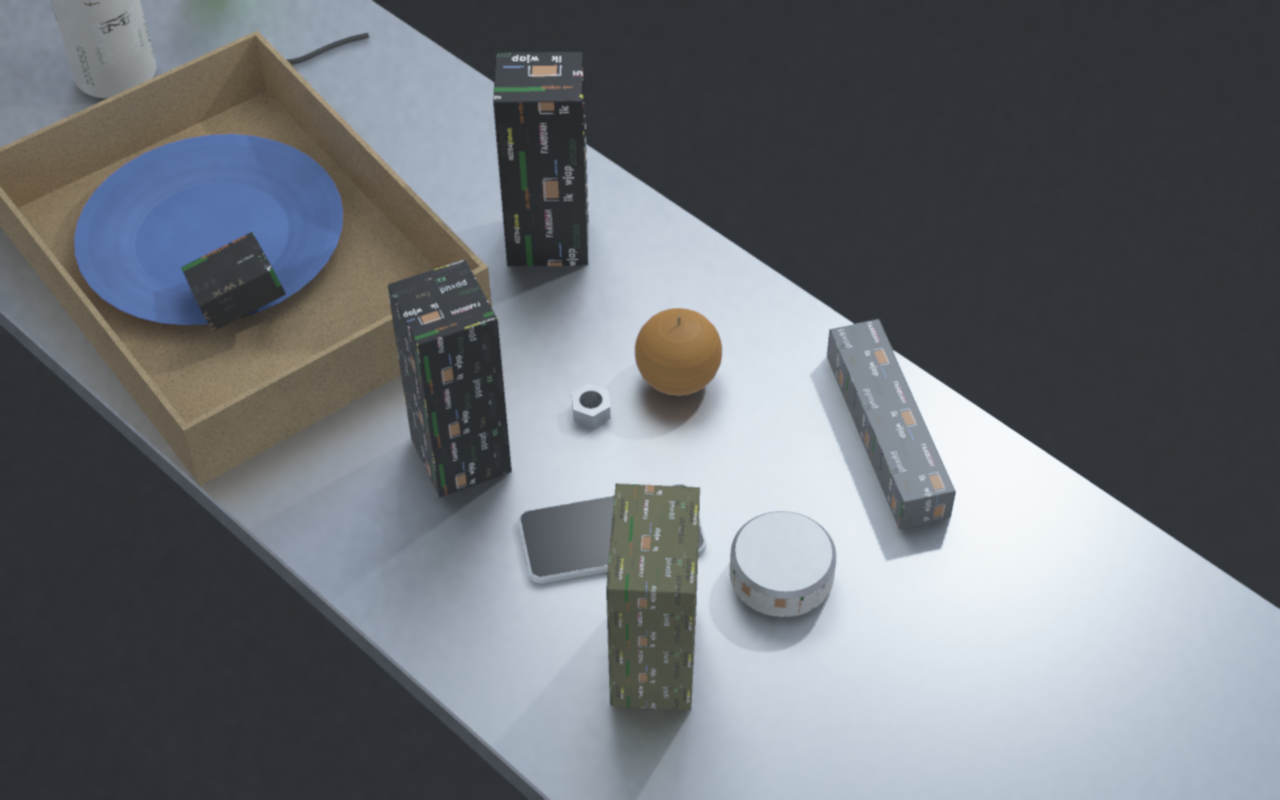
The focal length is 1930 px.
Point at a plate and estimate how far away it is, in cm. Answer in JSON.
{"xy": [203, 216], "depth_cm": 182.5}
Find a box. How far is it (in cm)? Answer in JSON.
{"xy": [451, 376], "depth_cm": 151.5}
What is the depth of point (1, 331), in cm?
299.9
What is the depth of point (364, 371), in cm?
167.3
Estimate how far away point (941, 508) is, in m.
1.591
